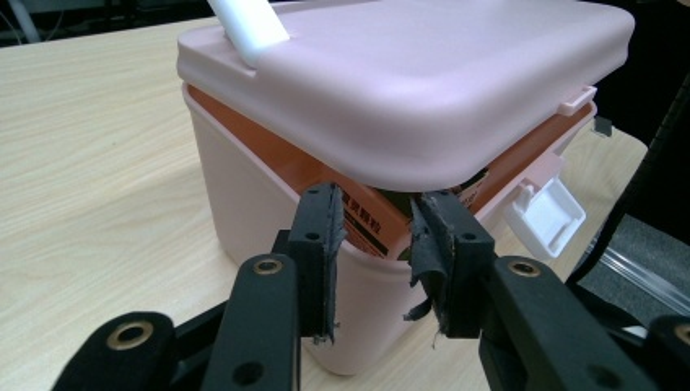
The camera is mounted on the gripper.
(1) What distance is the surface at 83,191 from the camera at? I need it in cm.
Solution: 28.4 centimeters
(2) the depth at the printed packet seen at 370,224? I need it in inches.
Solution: 8.8 inches
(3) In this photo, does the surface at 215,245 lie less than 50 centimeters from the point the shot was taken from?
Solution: yes
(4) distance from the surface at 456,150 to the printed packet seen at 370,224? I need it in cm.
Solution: 13.3 centimeters
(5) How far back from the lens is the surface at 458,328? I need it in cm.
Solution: 8.0 centimeters
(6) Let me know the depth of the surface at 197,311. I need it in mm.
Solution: 226 millimeters
